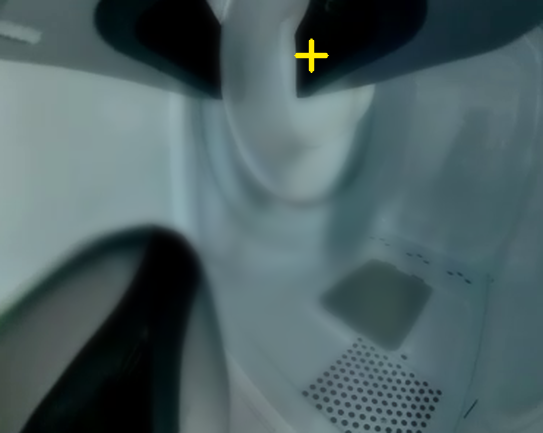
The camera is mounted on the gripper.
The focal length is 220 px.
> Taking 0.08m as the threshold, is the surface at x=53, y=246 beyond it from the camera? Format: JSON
{"value": true}
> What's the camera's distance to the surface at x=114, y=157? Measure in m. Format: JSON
{"value_m": 0.135}
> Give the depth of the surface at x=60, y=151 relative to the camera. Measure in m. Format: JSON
{"value_m": 0.110}
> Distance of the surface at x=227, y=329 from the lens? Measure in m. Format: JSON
{"value_m": 0.147}
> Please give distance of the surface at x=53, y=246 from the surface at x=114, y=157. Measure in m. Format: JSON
{"value_m": 0.086}
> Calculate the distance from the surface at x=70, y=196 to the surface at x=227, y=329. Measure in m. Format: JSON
{"value_m": 0.150}
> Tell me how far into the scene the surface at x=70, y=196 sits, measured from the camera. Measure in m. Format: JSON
{"value_m": 0.124}
